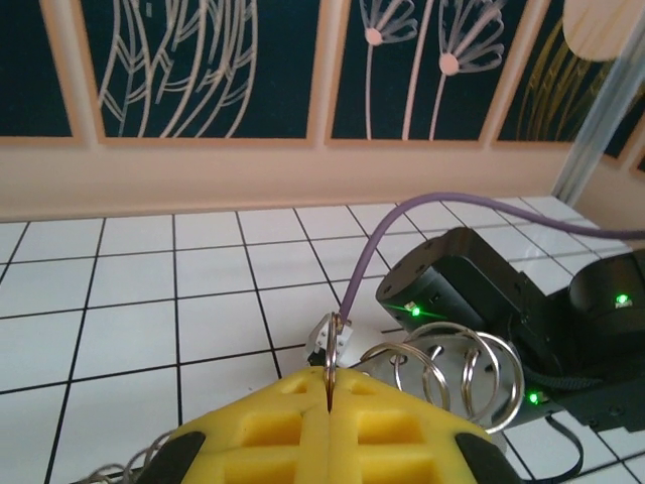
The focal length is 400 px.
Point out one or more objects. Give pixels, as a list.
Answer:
- keyring (330, 348)

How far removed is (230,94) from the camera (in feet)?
1.96

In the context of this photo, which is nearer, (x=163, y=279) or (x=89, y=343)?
(x=89, y=343)

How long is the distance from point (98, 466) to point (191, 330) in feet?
0.52

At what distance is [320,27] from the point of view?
582mm

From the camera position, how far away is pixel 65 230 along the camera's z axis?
57.0 centimetres

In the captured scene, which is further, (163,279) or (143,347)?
(163,279)

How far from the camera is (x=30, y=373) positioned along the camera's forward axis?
38.3 centimetres

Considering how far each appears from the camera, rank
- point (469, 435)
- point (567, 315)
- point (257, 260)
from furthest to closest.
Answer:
point (257, 260), point (567, 315), point (469, 435)

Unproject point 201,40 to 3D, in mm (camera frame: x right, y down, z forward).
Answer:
(-165, -281, 547)

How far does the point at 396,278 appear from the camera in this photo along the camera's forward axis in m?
0.25

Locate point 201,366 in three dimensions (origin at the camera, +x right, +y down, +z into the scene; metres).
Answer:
(-0.124, 0.127, 0.414)

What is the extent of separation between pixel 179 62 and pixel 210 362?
1.350 ft

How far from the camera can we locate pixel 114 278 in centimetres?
50.3

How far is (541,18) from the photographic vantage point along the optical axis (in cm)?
67.3

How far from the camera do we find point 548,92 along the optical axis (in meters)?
0.76

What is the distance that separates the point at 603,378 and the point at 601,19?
2.581 feet

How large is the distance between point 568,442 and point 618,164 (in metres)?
0.66
